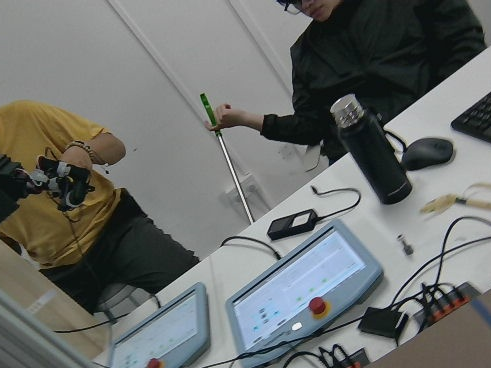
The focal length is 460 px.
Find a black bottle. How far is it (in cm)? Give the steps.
Location: (362, 134)
Edge pixels: (342, 97), (397, 201)
Apparent span = sqrt((397 - 342)^2 + (201 - 97)^2) = 118 px
True span: about 22.8 cm
Depth = focal length * true span / apparent span = 460 * 22.8 / 118 = 88.9 cm
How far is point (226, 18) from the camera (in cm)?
231.4
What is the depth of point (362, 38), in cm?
145.1
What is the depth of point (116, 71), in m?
2.318
